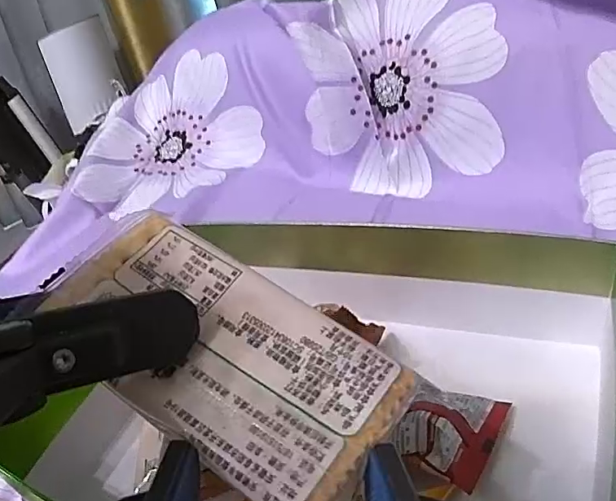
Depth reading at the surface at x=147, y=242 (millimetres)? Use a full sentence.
The z-distance from the camera to the surface at x=147, y=242 is 152 mm.
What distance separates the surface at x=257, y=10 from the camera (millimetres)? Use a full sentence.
The camera is separated from the surface at x=257, y=10 by 555 mm.
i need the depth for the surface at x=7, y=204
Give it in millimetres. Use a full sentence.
The image puts the surface at x=7, y=204 at a depth of 1903 mm.
